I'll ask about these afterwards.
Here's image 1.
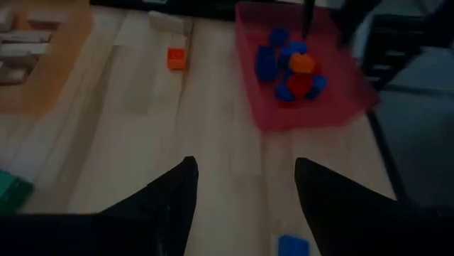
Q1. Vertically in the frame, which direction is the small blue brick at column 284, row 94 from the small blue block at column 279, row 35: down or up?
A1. Down.

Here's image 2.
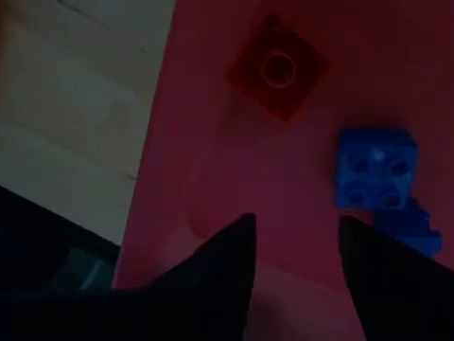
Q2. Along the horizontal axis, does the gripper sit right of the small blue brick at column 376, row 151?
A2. No.

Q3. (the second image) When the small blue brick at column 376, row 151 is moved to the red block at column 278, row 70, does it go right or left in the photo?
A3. Left.

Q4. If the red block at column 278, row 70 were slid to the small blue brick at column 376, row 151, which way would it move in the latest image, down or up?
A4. Down.

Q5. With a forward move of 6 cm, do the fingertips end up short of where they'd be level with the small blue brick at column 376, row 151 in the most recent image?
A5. No.

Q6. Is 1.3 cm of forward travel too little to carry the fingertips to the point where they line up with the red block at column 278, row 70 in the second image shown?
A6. Yes.

